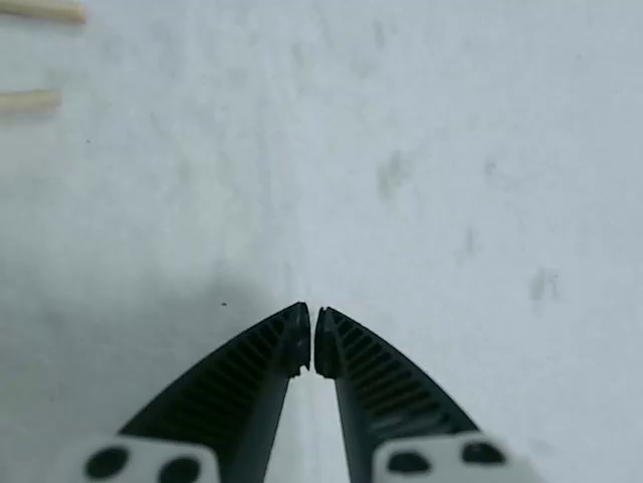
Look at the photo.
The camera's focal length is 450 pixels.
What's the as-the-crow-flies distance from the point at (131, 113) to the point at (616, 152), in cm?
23.6 centimeters
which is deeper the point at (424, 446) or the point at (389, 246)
the point at (389, 246)
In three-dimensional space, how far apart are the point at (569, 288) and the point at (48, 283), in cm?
21.7 centimeters
